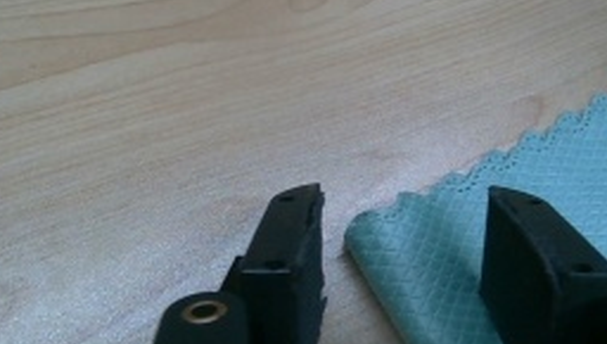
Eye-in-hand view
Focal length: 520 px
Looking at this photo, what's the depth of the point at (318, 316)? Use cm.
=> 10.1 centimeters
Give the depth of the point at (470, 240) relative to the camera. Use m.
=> 0.097 meters
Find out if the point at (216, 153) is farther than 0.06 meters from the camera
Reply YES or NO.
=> YES
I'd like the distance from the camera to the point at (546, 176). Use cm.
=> 12.4 centimeters
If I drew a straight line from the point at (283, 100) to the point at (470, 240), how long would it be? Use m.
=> 0.060 meters
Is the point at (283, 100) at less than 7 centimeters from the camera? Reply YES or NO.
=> NO
